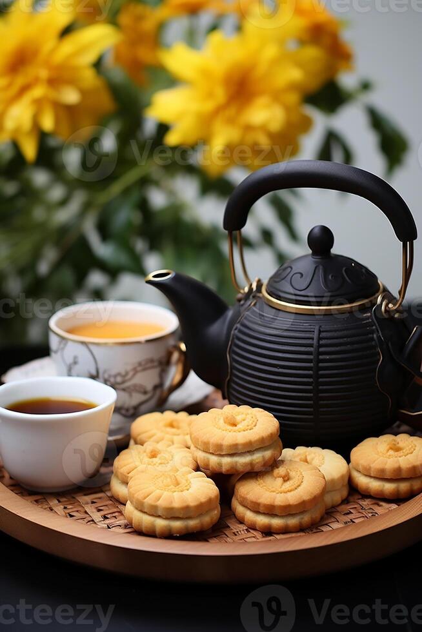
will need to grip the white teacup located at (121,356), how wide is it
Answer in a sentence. The white teacup located at (121,356) has a width of 9.2 centimetres.
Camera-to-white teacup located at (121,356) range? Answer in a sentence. The z-distance from the camera to the white teacup located at (121,356) is 86.6 centimetres.
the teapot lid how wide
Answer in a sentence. The width of the teapot lid is 6.4 centimetres.
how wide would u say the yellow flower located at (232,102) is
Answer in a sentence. Measured across, the yellow flower located at (232,102) comes to 11.1 centimetres.
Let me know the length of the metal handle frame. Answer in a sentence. The real-world length of the metal handle frame comes to approximately 11.0 centimetres.
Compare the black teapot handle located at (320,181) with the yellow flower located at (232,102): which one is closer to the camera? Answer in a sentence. Comparing the black teapot handle located at (320,181) and the yellow flower located at (232,102), the smaller distance from the camera belongs to the black teapot handle.
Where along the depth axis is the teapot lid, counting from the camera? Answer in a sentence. The range from the camera to the teapot lid is 79.8 centimetres.
